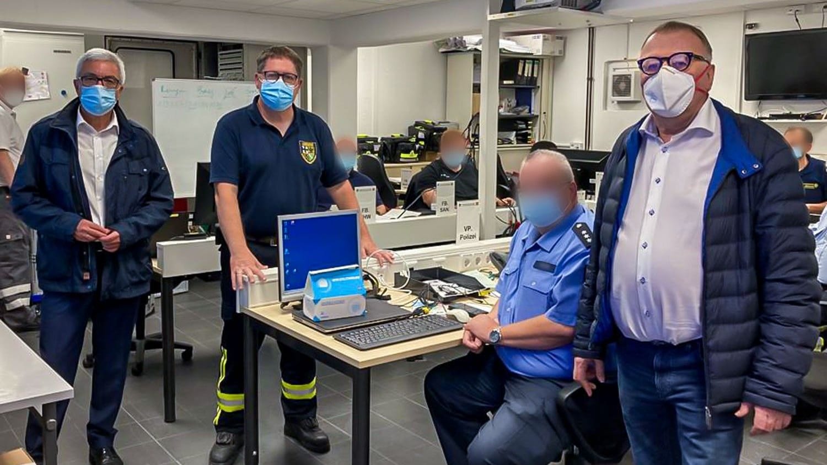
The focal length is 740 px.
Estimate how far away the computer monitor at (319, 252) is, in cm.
261.5
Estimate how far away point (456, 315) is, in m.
2.60
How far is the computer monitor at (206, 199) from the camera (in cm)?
400.8
